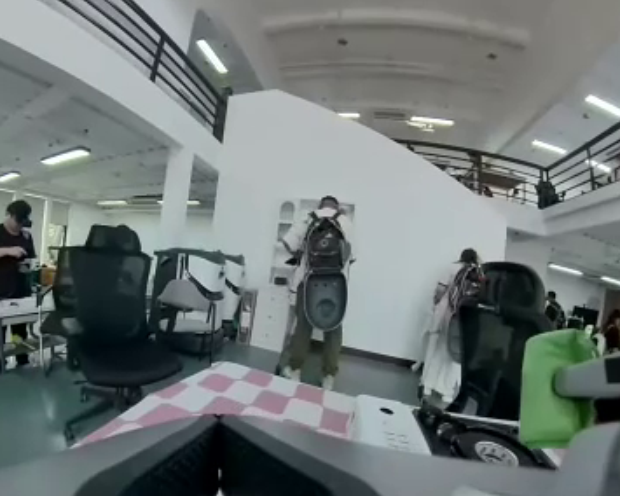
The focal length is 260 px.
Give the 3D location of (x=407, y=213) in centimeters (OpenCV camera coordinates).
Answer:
(122.2, -43.2, 343.5)

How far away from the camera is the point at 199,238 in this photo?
17.818 ft

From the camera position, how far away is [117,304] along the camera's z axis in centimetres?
120.2

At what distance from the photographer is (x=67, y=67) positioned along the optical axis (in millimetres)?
1300

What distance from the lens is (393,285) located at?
338.1 cm

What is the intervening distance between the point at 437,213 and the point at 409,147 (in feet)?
7.861

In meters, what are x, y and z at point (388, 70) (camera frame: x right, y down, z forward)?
(2.095, -4.237, 6.169)

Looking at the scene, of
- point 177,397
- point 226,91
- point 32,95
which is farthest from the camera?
point 226,91

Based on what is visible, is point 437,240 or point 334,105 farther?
point 334,105

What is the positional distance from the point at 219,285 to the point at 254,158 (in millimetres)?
2088

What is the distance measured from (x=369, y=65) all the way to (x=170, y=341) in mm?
7167

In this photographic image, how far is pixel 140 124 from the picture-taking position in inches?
92.93

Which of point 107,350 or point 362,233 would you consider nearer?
point 107,350

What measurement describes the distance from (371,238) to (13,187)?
7236mm

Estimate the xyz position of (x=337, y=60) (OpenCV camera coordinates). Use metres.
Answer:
(0.914, -4.493, 6.063)

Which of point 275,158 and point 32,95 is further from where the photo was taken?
point 275,158

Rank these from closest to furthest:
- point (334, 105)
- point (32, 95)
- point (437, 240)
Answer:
point (32, 95), point (437, 240), point (334, 105)

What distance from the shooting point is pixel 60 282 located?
1.380 metres

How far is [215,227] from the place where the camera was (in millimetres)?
3702

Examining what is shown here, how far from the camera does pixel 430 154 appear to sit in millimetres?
5244

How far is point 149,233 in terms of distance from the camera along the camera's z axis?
5.384 metres

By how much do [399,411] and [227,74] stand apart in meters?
7.480

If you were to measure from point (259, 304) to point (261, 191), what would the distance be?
1.607 m
